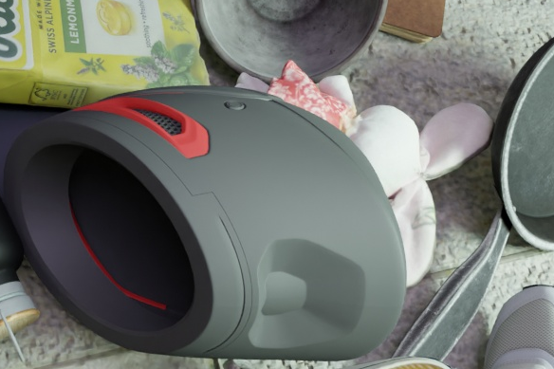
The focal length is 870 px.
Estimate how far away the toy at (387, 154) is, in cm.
64.8
